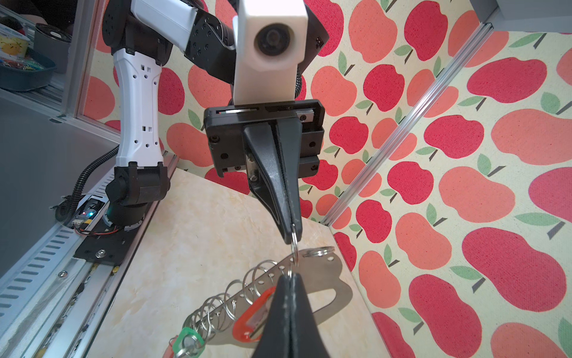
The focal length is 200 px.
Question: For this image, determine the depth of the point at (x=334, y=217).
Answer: 39.7 inches

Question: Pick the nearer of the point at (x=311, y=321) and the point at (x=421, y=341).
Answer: the point at (x=311, y=321)

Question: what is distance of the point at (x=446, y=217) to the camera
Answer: 25.1 inches

